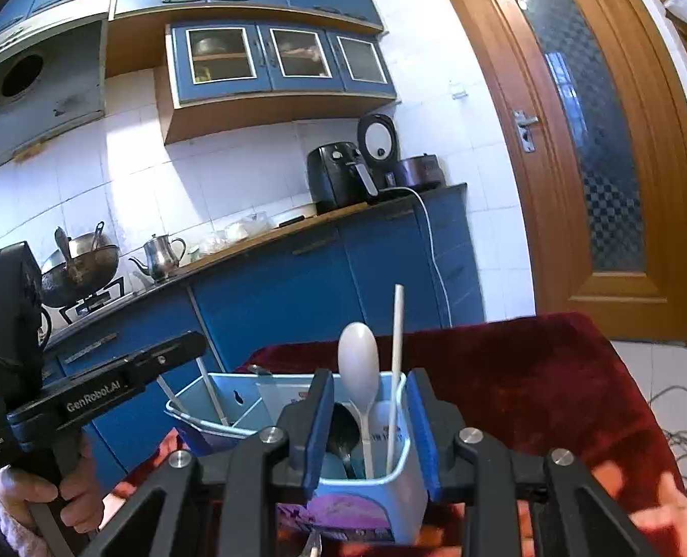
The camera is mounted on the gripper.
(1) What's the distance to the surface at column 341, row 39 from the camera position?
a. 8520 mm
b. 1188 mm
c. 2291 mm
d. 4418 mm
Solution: b
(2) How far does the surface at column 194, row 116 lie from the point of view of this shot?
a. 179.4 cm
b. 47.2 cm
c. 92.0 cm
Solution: c
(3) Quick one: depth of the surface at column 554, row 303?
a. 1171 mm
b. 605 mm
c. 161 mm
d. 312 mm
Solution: a
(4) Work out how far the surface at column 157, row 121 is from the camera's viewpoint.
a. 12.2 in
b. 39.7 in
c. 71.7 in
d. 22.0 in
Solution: b
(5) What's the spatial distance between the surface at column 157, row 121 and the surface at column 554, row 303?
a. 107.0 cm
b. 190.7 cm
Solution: b
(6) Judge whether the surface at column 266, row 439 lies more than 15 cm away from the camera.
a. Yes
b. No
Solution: b
